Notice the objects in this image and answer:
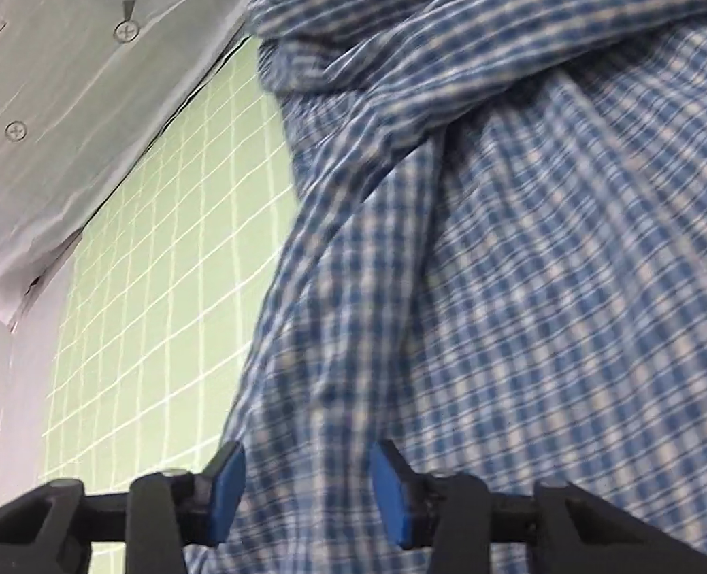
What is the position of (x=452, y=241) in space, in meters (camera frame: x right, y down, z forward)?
(0.041, -0.019, 0.206)

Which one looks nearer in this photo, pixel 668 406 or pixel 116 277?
pixel 668 406

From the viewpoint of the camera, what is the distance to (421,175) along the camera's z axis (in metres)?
0.222

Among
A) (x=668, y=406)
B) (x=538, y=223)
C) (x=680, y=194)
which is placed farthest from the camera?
(x=538, y=223)

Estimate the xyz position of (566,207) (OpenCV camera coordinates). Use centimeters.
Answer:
(8.0, -3.1, 17.7)

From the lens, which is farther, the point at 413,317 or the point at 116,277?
the point at 116,277

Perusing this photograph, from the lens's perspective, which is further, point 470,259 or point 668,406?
point 470,259

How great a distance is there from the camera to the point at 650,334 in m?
0.139

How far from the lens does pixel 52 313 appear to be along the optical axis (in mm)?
570

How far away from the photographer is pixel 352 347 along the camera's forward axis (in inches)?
7.77

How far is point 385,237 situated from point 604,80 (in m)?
0.125

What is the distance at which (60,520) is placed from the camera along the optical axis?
67 mm

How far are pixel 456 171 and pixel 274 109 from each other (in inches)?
8.37

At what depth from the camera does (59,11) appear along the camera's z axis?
0.410m

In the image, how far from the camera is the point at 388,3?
27.1 centimetres

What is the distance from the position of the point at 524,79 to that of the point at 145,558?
0.764 feet

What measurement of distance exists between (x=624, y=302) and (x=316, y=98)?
8.70 inches

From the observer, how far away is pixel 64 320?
51.6 centimetres

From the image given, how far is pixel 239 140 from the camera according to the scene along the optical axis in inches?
15.49

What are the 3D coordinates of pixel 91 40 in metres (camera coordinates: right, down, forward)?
(-0.275, -0.275, 0.450)

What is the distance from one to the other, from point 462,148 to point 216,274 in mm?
185

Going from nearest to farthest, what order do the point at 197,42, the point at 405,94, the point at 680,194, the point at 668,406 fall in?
1. the point at 668,406
2. the point at 680,194
3. the point at 405,94
4. the point at 197,42

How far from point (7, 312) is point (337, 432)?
778mm
